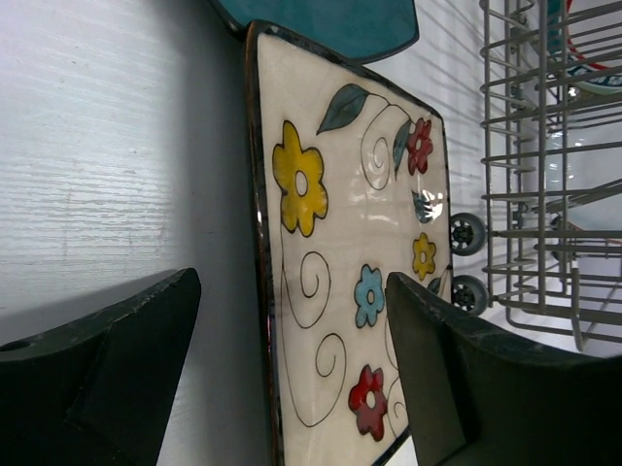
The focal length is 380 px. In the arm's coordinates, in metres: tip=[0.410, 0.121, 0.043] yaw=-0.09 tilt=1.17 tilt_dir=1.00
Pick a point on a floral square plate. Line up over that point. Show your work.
Floral square plate: at (350, 252)
Where the gripper would land: (282, 279)
Gap right in the image ~ 0.060 m
Gap up in the image ~ 0.012 m
Image right, in the arm's axes = (cos(yaw), sin(yaw)) = (cos(-0.09), sin(-0.09)) = (0.996, -0.090)
Image up, in the arm's axes = (-sin(yaw), cos(yaw)) = (0.090, 0.996)
Move = gap right * image right + gap up * image up = 0.060 * (0.996, -0.090) + 0.012 * (0.090, 0.996) = (0.061, 0.007) m
Goal = tip + move = (0.410, 0.121) + (0.061, 0.007) = (0.471, 0.128) m
Length of the move = sqrt(0.061**2 + 0.007**2) = 0.061 m
Lined up to begin with (within 0.02 m)? 0.061 >= 0.02, so no
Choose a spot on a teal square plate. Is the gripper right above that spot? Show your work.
Teal square plate: at (321, 19)
Where the gripper would land: (282, 279)
Gap right in the image ~ 0.030 m
Gap up in the image ~ 0.126 m
Image right, in the arm's axes = (cos(yaw), sin(yaw)) = (cos(-0.09), sin(-0.09)) = (0.996, -0.090)
Image up, in the arm's axes = (-sin(yaw), cos(yaw)) = (0.090, 0.996)
Move = gap right * image right + gap up * image up = 0.030 * (0.996, -0.090) + 0.126 * (0.090, 0.996) = (0.041, 0.123) m
Goal = tip + move = (0.410, 0.121) + (0.041, 0.123) = (0.451, 0.244) m
Length of the move = sqrt(0.041**2 + 0.123**2) = 0.130 m
Lined up (within 0.02 m)? 0.130 >= 0.02, so no
